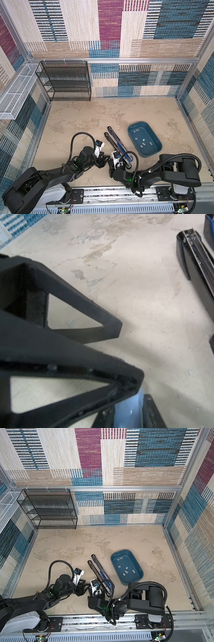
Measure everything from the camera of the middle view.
### How far do you have to raise or lower the gripper, in its own frame, to point straight at the black stapler at (201, 277)?
A: up by 5.6 centimetres B: down by 5.6 centimetres
A: up by 5.6 centimetres

### How far must the end effector travel sideways and vertically to aim directly at the staple strip at (127, 421)?
Left by 0.0 centimetres, down by 0.2 centimetres.

### How far ahead of the fingertips, along the gripper's axis, is the black stapler at (201, 277)?
A: 4.2 centimetres B: 8.8 centimetres C: 18.8 centimetres
B: 8.8 centimetres

### From this vantage point, how far off is the staple strip at (127, 421)?
A: 31.6 centimetres B: 20.7 centimetres C: 13.5 centimetres D: 8.8 centimetres
D: 8.8 centimetres

